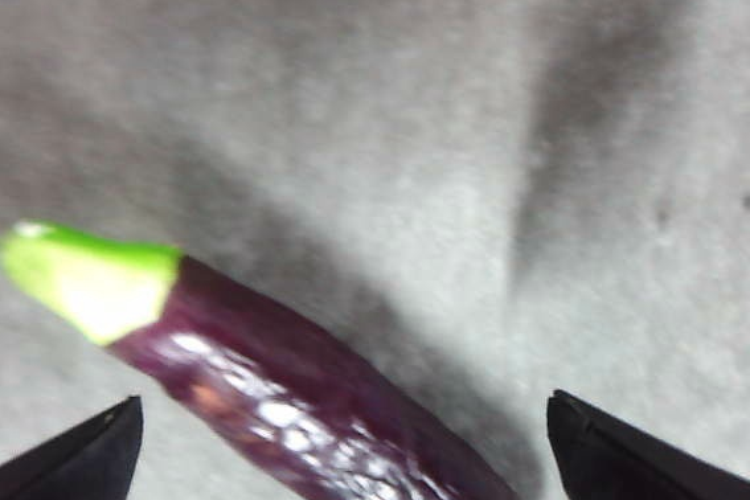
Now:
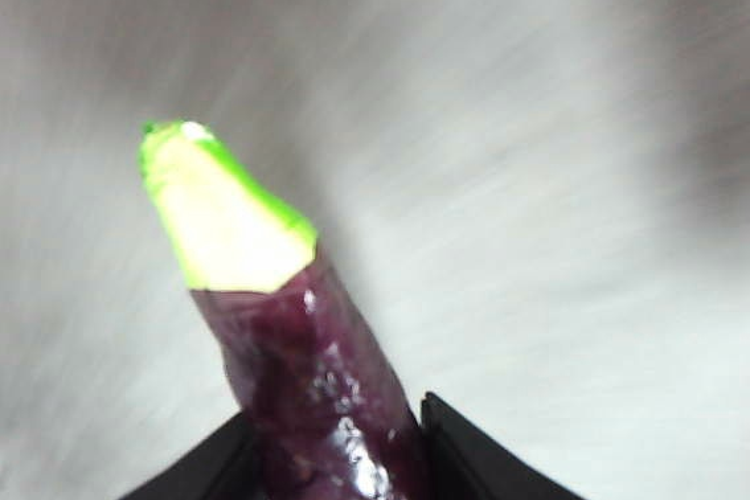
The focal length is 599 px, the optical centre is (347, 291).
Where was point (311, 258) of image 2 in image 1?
moved
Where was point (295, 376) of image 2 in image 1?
moved
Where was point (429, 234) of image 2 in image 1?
[609, 270]
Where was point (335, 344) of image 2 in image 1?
moved
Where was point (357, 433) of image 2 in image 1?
moved
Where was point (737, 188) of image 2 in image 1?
out of view
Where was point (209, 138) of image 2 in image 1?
moved
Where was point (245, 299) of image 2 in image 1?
moved
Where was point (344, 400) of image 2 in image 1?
moved
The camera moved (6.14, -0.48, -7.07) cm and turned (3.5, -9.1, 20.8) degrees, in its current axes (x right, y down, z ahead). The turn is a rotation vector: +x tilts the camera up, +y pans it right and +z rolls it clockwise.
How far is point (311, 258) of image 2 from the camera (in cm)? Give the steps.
Match in image 1: it moved, so can't triangulate
Depth ~ 9.3 cm
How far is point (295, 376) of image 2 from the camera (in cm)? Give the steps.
Match in image 1: it moved, so can't triangulate
Depth ~ 9.6 cm
